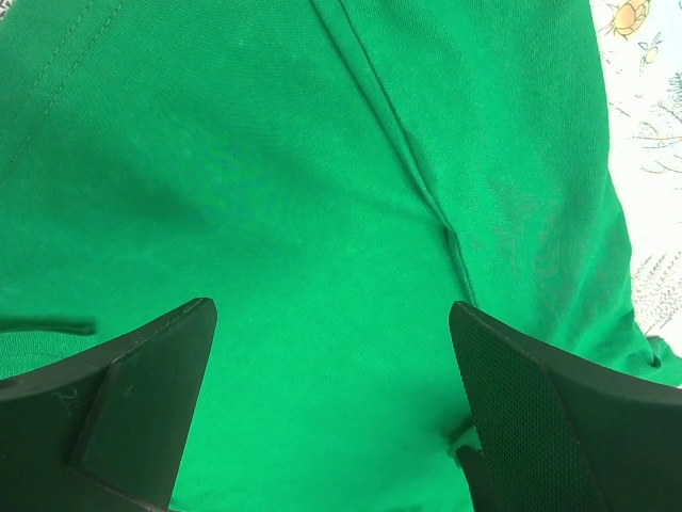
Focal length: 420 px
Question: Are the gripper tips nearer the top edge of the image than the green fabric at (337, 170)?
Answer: no

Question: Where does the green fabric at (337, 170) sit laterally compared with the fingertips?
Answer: 3 mm right

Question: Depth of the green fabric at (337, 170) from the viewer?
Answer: 183 mm

